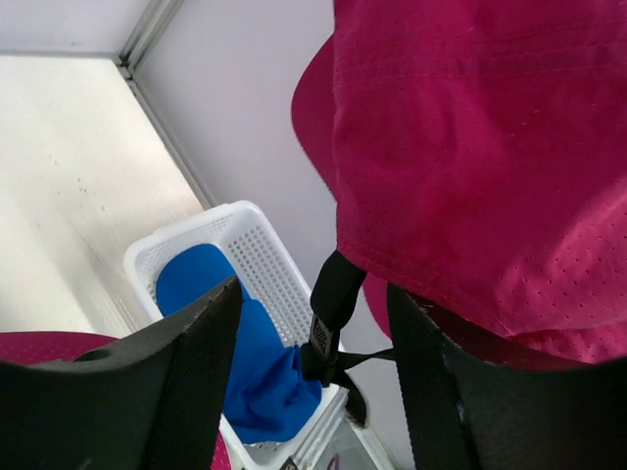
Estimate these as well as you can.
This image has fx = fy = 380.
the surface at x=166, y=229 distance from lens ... 52.3 centimeters
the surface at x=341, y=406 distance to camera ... 74.7 centimeters
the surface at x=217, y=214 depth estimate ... 60.1 centimeters
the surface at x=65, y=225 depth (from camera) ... 52.6 centimeters
